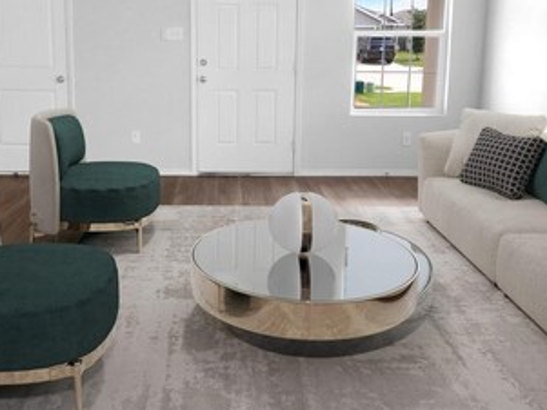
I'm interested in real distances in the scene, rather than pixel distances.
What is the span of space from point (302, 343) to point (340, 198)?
3.04m

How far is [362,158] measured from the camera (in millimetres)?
7222

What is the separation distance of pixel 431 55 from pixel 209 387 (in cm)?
504

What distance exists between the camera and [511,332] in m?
3.61

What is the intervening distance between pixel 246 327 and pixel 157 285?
1.15 m

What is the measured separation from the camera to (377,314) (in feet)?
10.1

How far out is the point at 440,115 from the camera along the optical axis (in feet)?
23.4

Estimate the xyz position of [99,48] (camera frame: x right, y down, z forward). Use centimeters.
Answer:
(-168, -151, 680)

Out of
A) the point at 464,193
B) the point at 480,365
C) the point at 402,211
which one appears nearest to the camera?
the point at 480,365

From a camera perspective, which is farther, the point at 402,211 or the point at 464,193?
the point at 402,211

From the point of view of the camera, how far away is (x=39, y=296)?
104 inches

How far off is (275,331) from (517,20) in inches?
170

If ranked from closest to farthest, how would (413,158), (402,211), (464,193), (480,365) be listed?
(480,365), (464,193), (402,211), (413,158)

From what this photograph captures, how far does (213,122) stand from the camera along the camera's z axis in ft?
23.1

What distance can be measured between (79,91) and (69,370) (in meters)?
4.70

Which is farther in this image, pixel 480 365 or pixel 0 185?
pixel 0 185

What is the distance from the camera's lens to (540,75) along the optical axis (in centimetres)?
580

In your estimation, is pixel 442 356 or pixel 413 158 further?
pixel 413 158

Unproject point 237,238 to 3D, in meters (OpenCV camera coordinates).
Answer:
(-0.20, 0.18, 3.91)

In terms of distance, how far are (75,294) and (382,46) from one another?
5096 millimetres

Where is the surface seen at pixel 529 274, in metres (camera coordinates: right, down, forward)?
(1.25, 0.34, 3.65)

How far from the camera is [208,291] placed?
10.6 feet

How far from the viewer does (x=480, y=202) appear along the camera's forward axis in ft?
15.2
